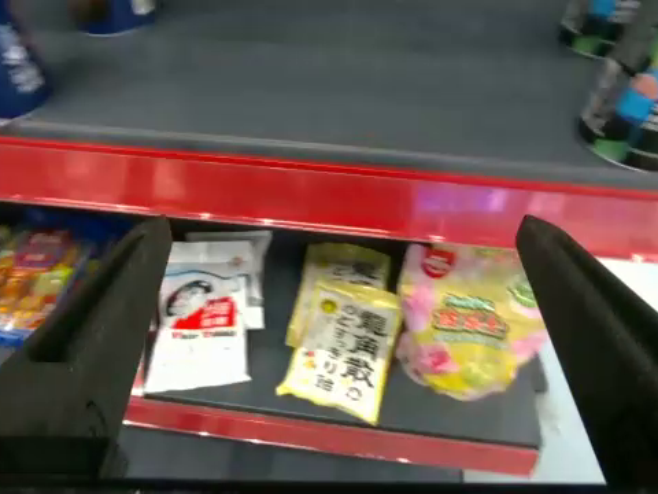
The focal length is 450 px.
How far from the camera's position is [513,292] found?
50.1 centimetres

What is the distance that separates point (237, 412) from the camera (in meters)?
0.59

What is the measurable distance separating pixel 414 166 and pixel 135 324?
7.42 inches

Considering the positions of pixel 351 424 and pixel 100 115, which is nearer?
pixel 100 115

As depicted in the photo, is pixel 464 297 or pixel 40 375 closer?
pixel 40 375

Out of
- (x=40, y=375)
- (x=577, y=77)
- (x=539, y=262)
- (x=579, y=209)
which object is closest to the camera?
(x=40, y=375)

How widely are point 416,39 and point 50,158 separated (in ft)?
0.93

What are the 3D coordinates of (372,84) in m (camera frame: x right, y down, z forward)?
(0.030, -0.112, 0.316)

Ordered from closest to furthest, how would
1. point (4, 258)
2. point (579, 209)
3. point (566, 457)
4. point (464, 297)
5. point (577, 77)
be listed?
1. point (579, 209)
2. point (577, 77)
3. point (464, 297)
4. point (4, 258)
5. point (566, 457)

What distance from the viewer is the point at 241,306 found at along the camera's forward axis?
2.088 feet

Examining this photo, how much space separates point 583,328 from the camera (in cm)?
9.8

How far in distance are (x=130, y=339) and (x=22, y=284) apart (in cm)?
70.6

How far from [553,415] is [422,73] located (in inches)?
41.49

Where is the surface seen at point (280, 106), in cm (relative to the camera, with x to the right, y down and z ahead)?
(-3.1, -9.1, 29.2)

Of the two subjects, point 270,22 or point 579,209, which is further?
point 270,22

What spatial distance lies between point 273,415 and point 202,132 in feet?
1.40

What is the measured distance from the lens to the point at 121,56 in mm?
341

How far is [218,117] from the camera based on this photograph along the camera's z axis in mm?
281

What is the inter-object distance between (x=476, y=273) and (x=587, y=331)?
1.406ft

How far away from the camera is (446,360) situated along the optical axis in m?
0.57

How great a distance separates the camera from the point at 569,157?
25.7 centimetres

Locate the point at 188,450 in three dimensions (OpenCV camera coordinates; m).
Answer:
(-0.282, 0.411, 0.897)

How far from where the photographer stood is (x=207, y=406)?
1.930 feet
